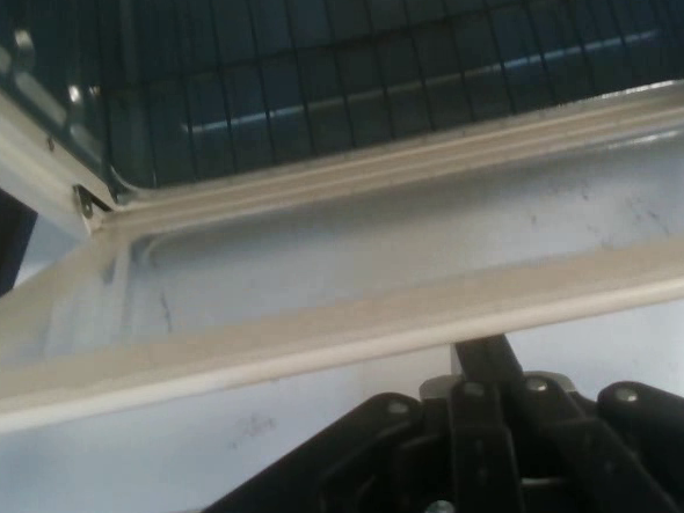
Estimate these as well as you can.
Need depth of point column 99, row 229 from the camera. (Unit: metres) Approximately 0.407 m.
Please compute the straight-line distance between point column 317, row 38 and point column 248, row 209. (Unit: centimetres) About 11.5 cm, straight-line.
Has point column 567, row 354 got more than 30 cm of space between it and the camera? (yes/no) yes
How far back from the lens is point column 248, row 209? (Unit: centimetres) Somewhere near 42.3 cm.
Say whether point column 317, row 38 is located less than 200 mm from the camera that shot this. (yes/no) no
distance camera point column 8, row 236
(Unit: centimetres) Estimated at 44.5 cm.
